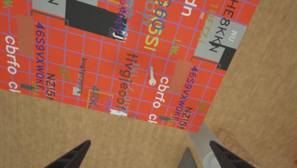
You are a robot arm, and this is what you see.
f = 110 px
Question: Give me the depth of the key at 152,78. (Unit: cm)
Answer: 29.3 cm

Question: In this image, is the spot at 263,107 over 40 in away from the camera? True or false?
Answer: True

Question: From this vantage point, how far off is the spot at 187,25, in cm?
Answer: 26.3 cm

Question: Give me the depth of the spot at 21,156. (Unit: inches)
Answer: 56.1 in

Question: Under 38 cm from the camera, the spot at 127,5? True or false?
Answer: True

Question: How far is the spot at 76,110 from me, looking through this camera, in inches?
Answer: 49.3 in

